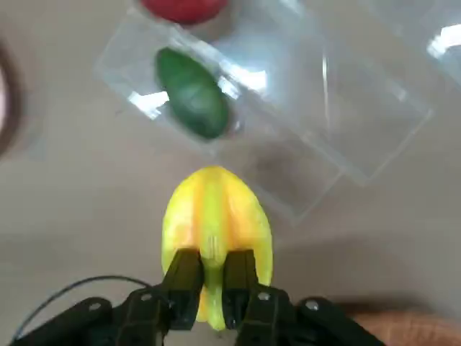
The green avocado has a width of 4.6 centimeters.
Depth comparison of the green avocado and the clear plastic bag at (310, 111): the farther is the clear plastic bag.
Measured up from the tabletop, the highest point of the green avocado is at 8.7 centimeters.
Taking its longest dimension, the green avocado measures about 9.5 centimeters.
